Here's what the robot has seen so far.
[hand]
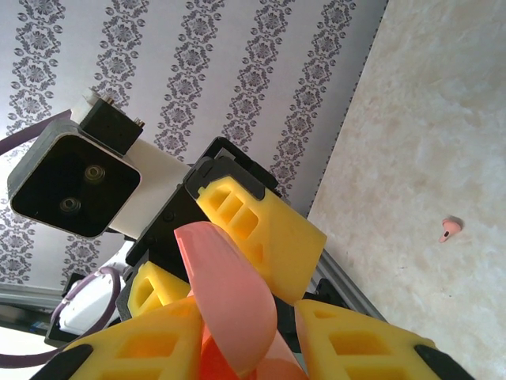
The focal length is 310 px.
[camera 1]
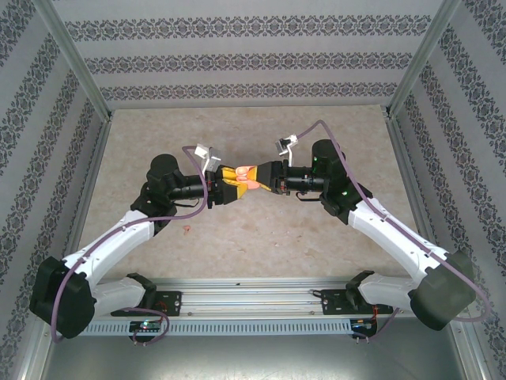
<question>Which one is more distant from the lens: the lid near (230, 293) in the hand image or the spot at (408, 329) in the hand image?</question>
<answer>spot at (408, 329) in the hand image</answer>
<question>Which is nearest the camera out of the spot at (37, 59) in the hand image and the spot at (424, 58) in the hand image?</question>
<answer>spot at (424, 58) in the hand image</answer>
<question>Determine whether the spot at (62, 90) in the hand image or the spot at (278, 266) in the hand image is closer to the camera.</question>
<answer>spot at (278, 266) in the hand image</answer>
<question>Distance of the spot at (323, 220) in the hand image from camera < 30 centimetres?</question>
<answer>no</answer>
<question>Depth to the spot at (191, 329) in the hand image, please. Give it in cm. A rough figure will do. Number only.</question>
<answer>7</answer>
